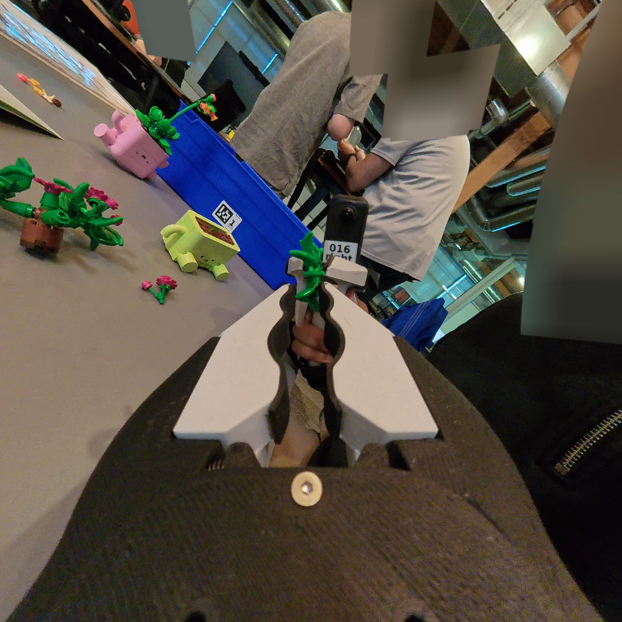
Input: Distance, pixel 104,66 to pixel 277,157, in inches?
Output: About 76.7 in.
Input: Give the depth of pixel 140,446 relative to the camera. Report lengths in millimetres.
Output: About 61 mm.
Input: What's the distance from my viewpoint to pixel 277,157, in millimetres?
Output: About 1079 mm.
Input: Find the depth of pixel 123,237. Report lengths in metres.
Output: About 0.223 m.
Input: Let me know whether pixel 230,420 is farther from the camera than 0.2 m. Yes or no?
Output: No.
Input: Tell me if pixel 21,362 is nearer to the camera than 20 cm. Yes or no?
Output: Yes.
